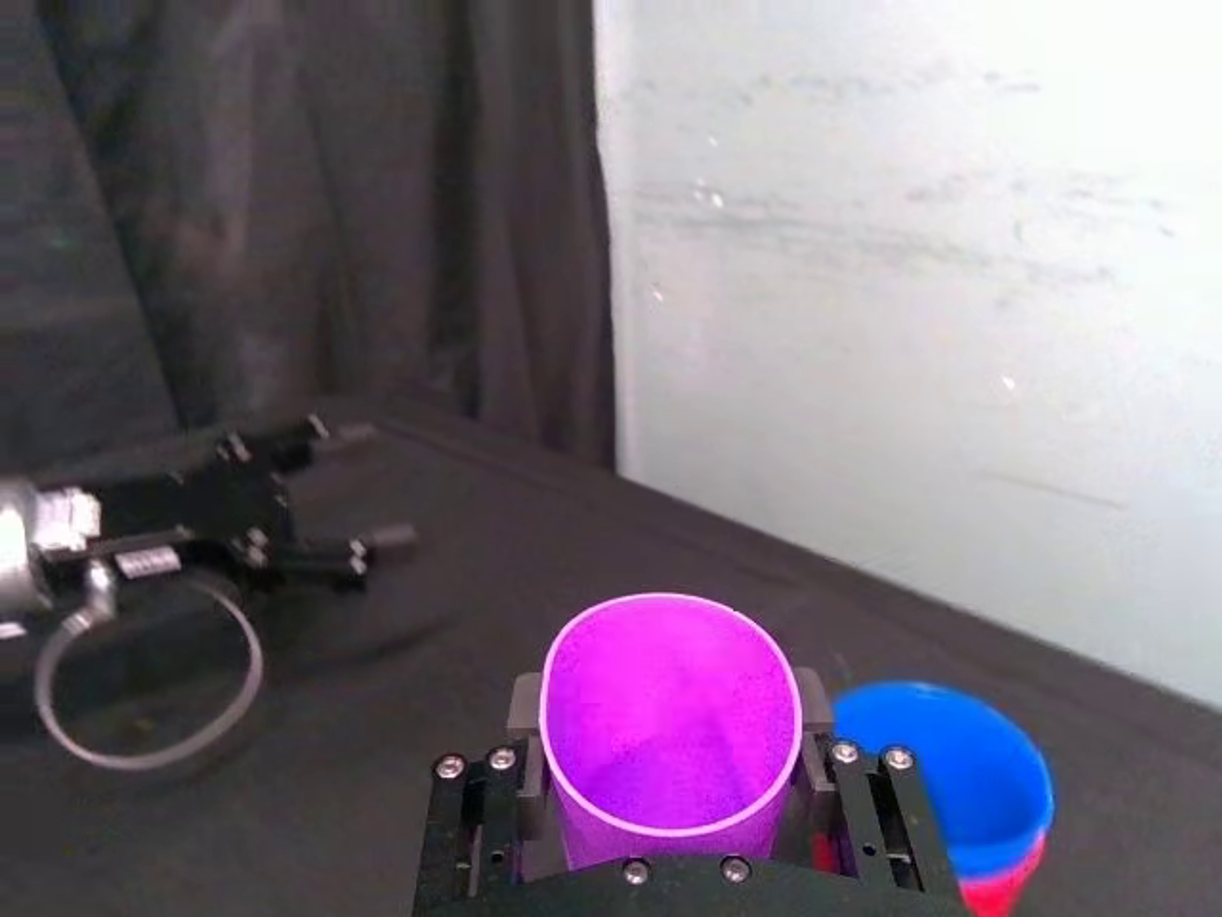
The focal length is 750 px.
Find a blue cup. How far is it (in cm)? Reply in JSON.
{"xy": [946, 765], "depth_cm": 25.2}
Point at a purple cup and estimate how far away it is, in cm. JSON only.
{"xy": [669, 736], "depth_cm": 19.3}
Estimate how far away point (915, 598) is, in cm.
44.4
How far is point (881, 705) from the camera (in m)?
0.261
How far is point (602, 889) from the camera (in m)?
0.116
